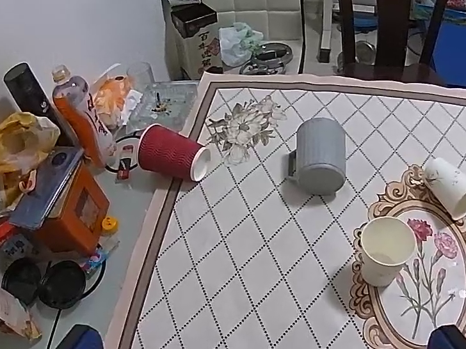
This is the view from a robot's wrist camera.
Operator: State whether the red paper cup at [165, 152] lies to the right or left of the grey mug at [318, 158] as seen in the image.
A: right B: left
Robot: B
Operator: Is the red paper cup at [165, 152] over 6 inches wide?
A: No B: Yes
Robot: A
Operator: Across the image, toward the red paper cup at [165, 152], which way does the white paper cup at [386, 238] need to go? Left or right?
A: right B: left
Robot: B
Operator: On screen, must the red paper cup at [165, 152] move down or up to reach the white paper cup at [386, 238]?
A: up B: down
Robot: B
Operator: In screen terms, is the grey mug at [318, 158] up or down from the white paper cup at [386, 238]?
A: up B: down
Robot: A
